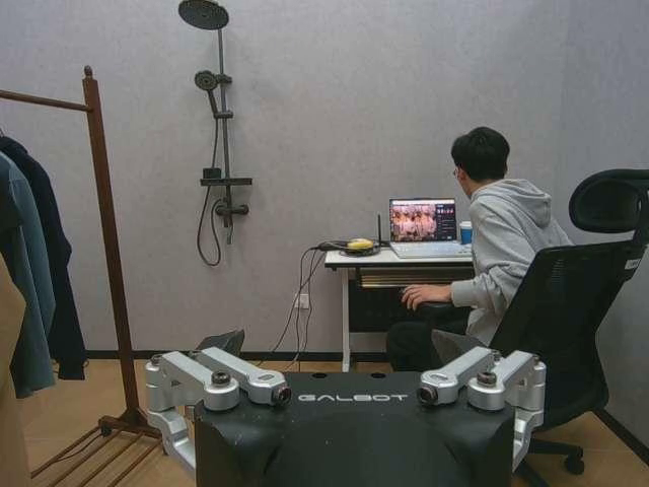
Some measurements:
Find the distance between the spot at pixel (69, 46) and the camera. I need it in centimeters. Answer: The spot at pixel (69, 46) sits about 221.8 cm away.
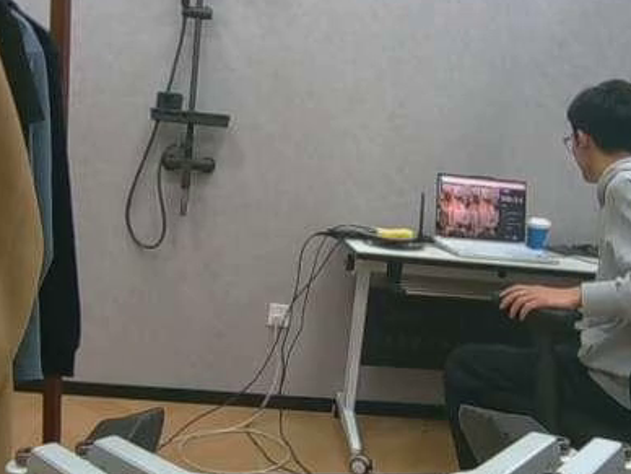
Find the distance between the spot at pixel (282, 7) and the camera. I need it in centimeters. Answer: The spot at pixel (282, 7) sits about 234.0 cm away.
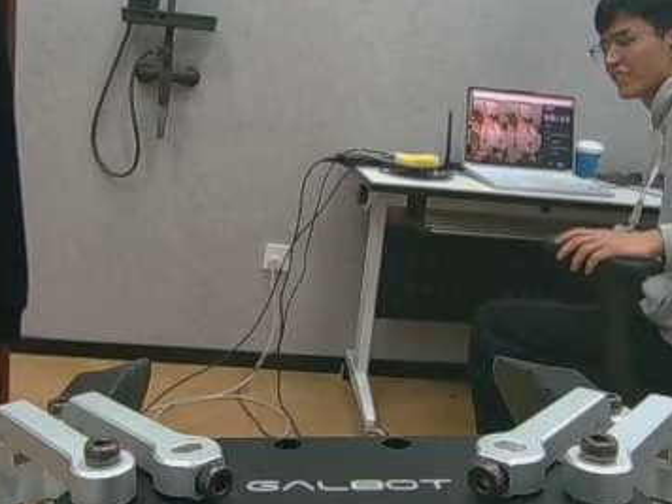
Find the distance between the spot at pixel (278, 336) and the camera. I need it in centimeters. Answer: The spot at pixel (278, 336) sits about 246.4 cm away.
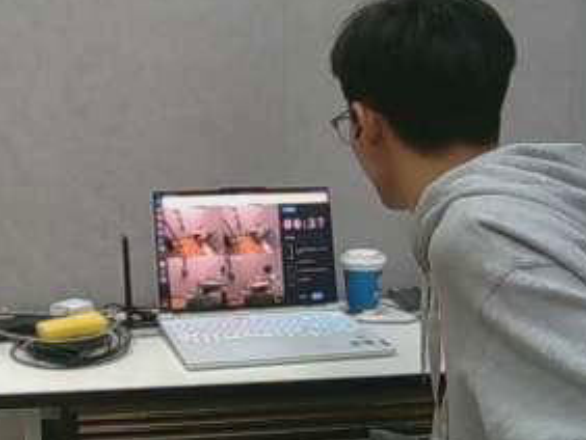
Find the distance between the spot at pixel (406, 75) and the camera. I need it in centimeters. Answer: The spot at pixel (406, 75) sits about 90.8 cm away.
